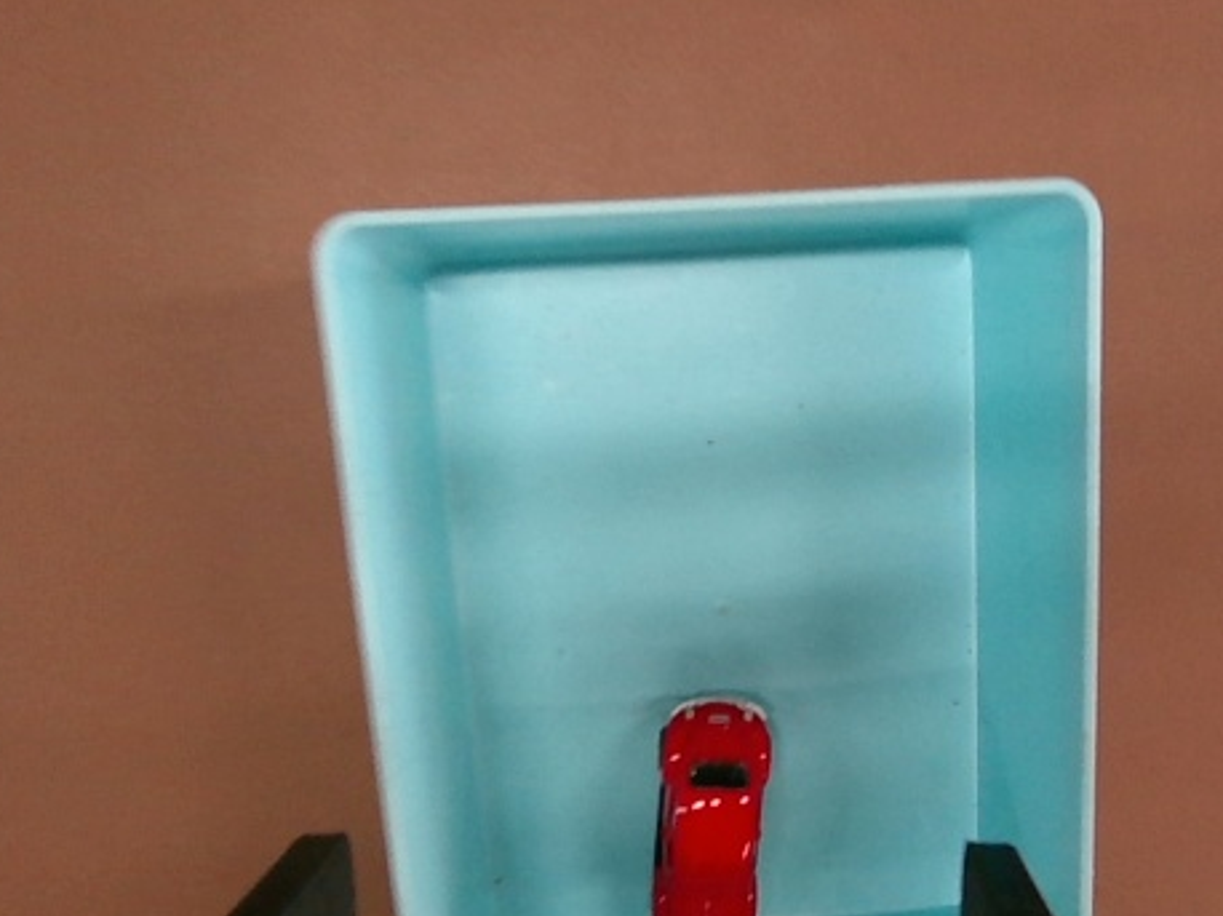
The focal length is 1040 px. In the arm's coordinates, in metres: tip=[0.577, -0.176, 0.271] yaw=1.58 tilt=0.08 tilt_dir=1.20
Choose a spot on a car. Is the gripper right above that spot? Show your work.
Car: at (714, 749)
Going straight down, the gripper lands at: (652, 542)
Error right in the image: about 0.022 m
Error up in the image: about -0.081 m
Image right, in the arm's axes = (cos(yaw), sin(yaw)) = (cos(1.58), sin(1.58)) = (-0.009, 1.000)
Image up, in the arm's axes = (-sin(yaw), cos(yaw)) = (-1.000, -0.009)
Move = error right * image right + error up * image up = 0.022 * (-0.009, 1.000) + (-0.081) * (-1.000, -0.009) = (0.081, 0.023) m
Target = tip + move = (0.577, -0.176) + (0.081, 0.023) = (0.658, -0.153) m
Length of the move = sqrt(0.081^2 + 0.023^2) = 0.084 m
Lined up (within 0.02 m)? 0.084 >= 0.02, so no
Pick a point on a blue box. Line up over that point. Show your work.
Blue box: at (757, 447)
Going straight down, the gripper lands at: (652, 542)
Error right in the image: about 0.043 m
Error up in the image: about 0.039 m
Image right, in the arm's axes = (cos(yaw), sin(yaw)) = (cos(1.58), sin(1.58)) = (-0.009, 1.000)
Image up, in the arm's axes = (-sin(yaw), cos(yaw)) = (-1.000, -0.009)
Move = error right * image right + error up * image up = 0.043 * (-0.009, 1.000) + 0.039 * (-1.000, -0.009) = (-0.039, 0.043) m
Target = tip + move = (0.577, -0.176) + (-0.039, 0.043) = (0.538, -0.133) m
Length of the move = sqrt((-0.039)^2 + 0.043^2) = 0.058 m
Already lined up (within 0.02 m)? 0.058 >= 0.02, so no
